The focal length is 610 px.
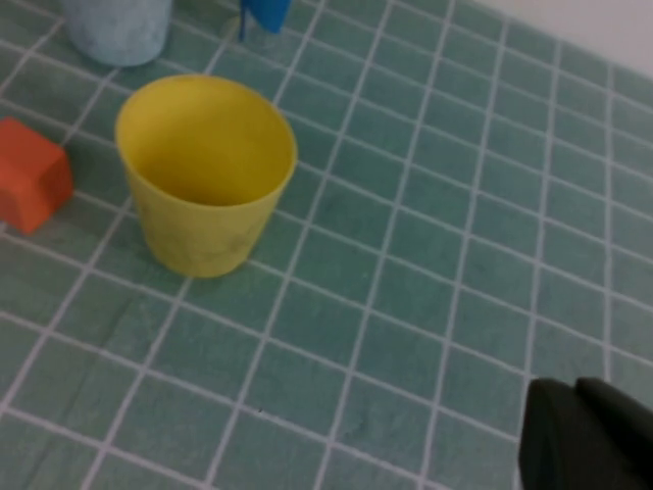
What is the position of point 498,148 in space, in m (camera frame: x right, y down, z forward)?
(0.135, -0.079, 0.466)

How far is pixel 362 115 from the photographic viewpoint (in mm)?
445

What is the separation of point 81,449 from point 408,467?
0.159 meters

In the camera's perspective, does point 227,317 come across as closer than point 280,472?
No

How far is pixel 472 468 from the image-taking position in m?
0.326

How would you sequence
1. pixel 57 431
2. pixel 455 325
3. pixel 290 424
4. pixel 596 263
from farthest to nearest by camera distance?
pixel 596 263 > pixel 455 325 > pixel 290 424 > pixel 57 431

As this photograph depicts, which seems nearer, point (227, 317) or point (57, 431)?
point (57, 431)

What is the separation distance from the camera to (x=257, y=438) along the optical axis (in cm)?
30.4

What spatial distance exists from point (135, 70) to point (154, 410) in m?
0.228

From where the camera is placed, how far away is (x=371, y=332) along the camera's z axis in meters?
0.352

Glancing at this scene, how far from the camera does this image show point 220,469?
0.293m

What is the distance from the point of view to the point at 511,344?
1.226 ft

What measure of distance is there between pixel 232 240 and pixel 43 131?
0.153 m

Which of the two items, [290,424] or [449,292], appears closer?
[290,424]

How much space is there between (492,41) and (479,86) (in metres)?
0.064

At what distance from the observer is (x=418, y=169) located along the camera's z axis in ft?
1.415

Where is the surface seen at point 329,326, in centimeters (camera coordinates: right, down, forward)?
(0.6, 4.1, 34.6)

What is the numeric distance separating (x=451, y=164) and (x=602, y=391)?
0.351 metres

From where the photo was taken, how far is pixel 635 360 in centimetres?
39.3

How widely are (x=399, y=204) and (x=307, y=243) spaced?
0.247 ft

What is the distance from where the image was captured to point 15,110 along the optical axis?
0.366 meters

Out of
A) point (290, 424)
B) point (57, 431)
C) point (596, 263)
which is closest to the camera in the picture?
point (57, 431)

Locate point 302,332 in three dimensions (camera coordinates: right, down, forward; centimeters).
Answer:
(-0.9, 4.4, 34.0)
